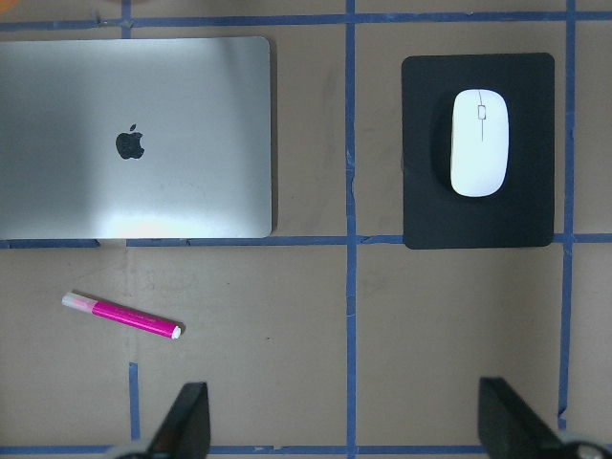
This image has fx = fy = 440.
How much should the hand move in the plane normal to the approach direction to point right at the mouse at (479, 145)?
Right 16.4 cm; up 11.0 cm
